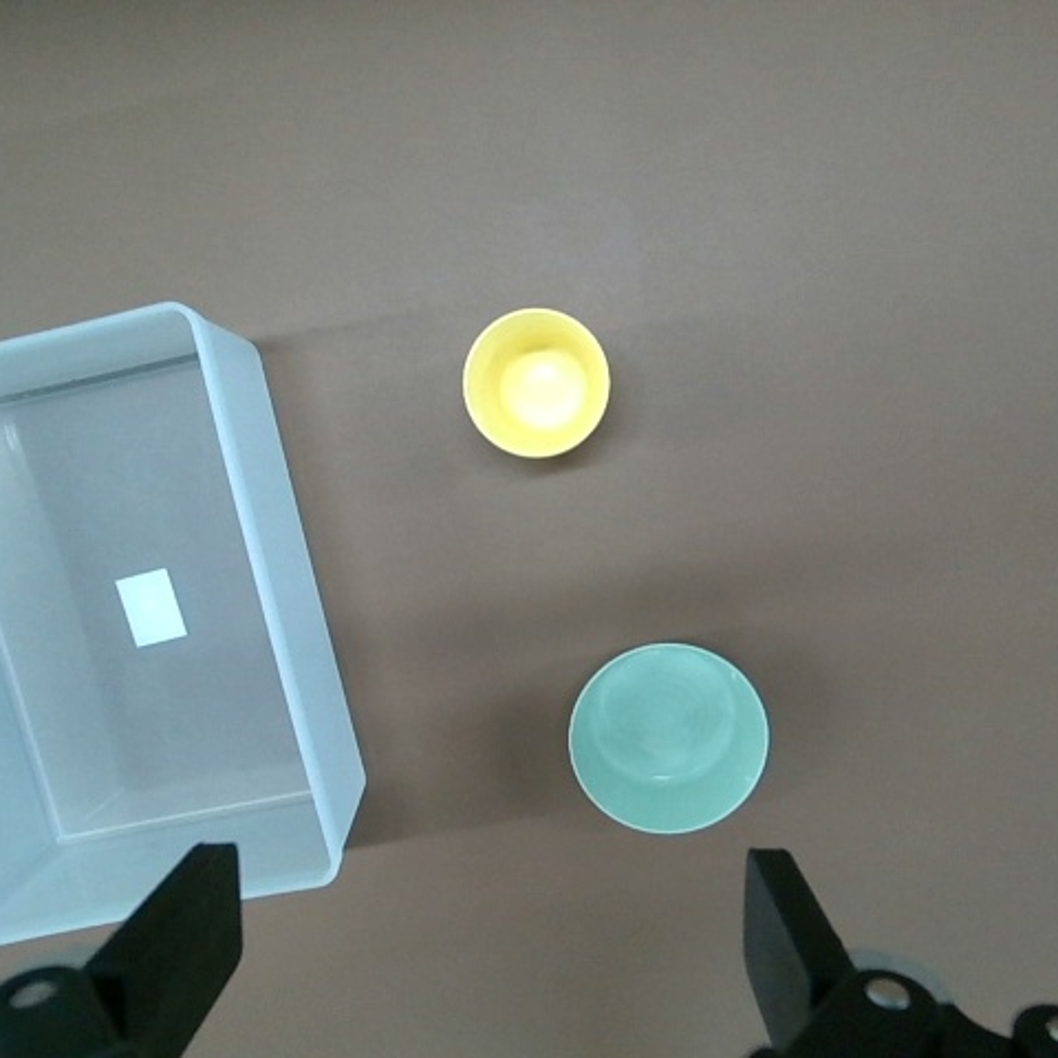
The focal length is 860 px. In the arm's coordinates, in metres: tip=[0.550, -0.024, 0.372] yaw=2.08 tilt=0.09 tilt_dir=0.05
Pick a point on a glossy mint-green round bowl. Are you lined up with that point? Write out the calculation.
Glossy mint-green round bowl: pixel (668, 728)
Where the gripper would land: (560, 533)
Gap right in the image ≈ 0.069 m
Gap up in the image ≈ -0.130 m
Image right, in the arm's axes = (cos(yaw), sin(yaw)) = (cos(2.08), sin(2.08)) = (-0.487, 0.873)
Image up, in the arm's axes = (-sin(yaw), cos(yaw)) = (-0.873, -0.487)
Move = gap right * image right + gap up * image up = 0.069 * (-0.487, 0.873) + (-0.130) * (-0.873, -0.487) = (0.080, 0.124) m
New position = tip + move = (0.550, -0.024) + (0.080, 0.124) = (0.630, 0.100) m
Length of the move = sqrt(0.080^2 + 0.124^2) = 0.148 m
Lined up (within 0.02 m)? 0.148 >= 0.02, so no
